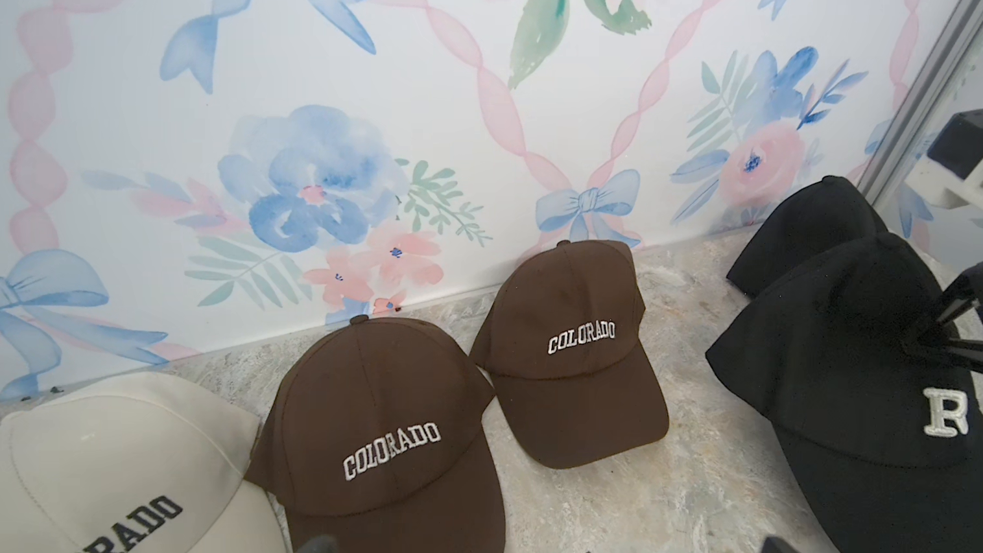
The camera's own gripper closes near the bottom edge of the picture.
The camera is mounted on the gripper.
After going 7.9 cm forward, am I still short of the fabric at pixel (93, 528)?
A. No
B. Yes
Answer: B
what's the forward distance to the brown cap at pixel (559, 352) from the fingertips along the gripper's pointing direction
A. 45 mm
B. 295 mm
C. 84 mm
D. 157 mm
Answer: B
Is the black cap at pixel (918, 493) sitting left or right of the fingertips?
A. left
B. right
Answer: B
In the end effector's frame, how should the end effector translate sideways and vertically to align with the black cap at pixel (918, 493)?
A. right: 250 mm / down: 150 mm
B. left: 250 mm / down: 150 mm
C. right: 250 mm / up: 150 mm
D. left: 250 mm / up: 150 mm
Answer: A
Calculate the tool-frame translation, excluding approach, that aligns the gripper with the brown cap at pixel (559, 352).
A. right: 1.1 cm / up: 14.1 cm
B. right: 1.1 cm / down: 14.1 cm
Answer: B
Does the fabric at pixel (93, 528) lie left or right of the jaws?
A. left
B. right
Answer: A
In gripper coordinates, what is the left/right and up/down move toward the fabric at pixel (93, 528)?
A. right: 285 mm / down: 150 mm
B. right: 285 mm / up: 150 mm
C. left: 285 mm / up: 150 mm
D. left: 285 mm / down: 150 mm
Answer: D
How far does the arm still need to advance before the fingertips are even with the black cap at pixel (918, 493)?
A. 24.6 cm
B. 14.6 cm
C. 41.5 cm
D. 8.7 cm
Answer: B
